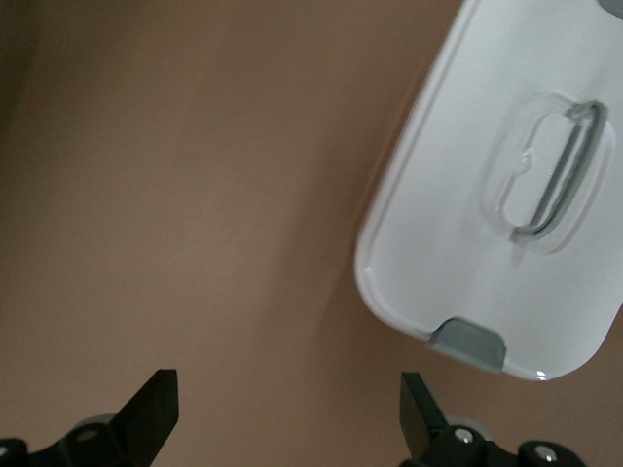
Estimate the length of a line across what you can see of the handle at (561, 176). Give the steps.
Physical size ≈ 12.4 cm
Edges: (533, 238), (596, 100)
Size in the image = sqrt((596 - 533)^2 + (238 - 100)^2) = 152 px
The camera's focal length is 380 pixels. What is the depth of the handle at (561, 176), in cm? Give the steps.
Depth = focal length * physical size / size in the image = 380 * 12.4 / 152 = 31.0 cm
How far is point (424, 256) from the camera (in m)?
0.309
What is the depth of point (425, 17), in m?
0.425
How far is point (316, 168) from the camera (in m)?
0.428
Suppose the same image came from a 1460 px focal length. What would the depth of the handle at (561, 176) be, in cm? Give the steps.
Depth = focal length * physical size / size in the image = 1460 * 12.4 / 152 = 119.1 cm
